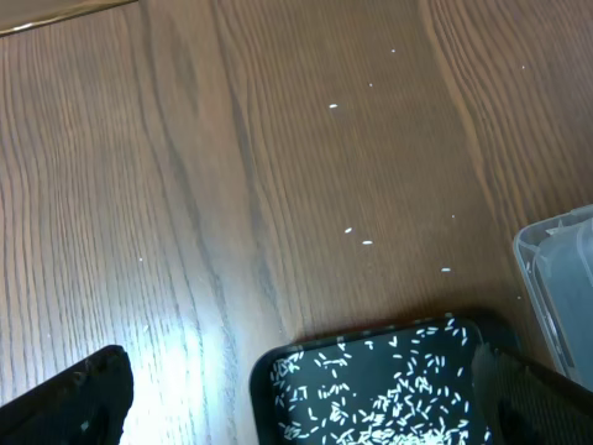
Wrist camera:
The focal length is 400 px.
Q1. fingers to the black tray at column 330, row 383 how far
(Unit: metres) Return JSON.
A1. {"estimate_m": 0.234}

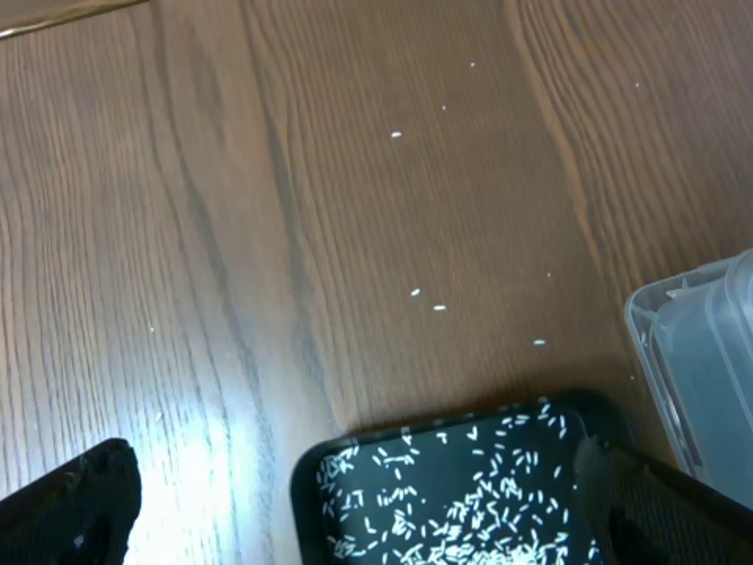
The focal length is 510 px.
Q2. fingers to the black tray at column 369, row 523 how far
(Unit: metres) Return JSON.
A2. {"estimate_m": 0.239}

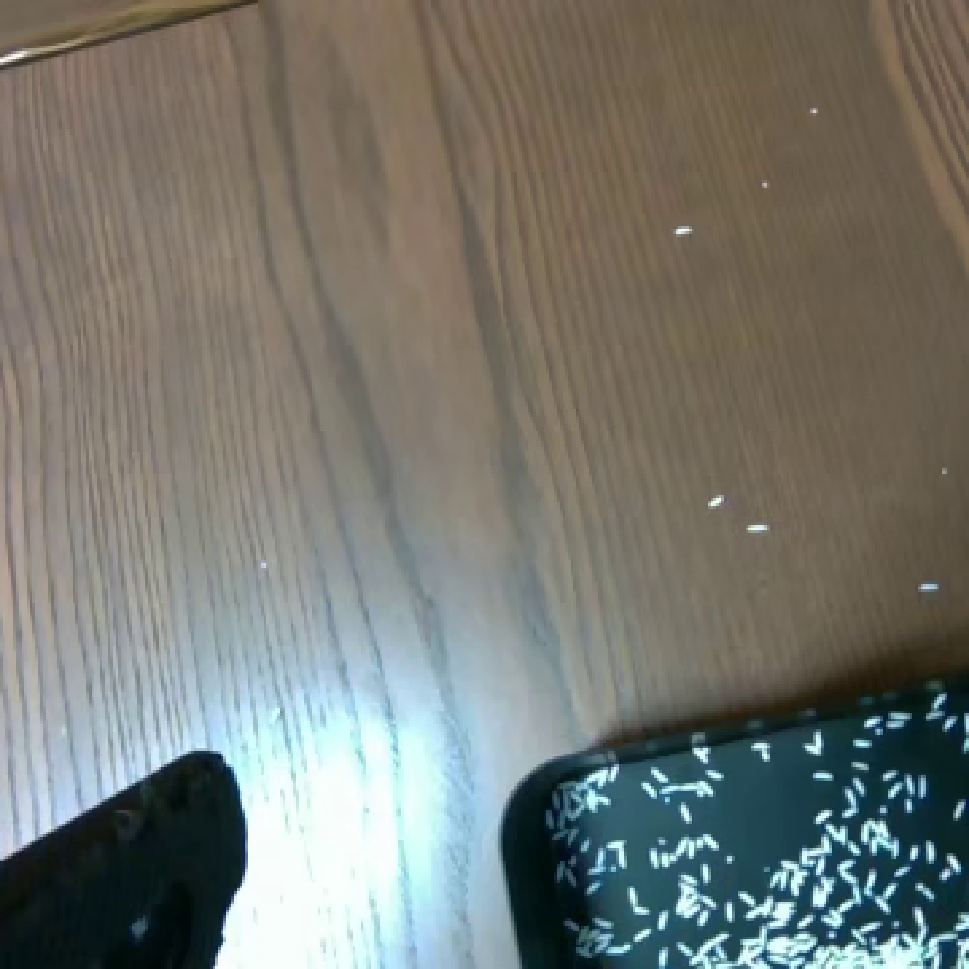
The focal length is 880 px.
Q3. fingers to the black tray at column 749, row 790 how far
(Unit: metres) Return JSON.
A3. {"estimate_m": 0.235}

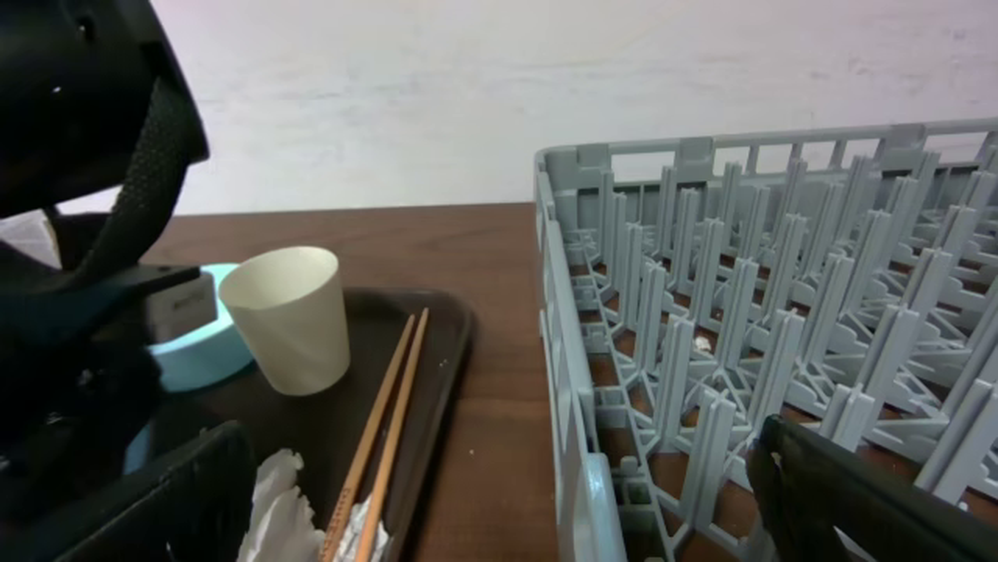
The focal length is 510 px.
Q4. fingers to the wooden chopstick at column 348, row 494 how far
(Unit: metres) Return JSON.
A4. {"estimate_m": 0.210}

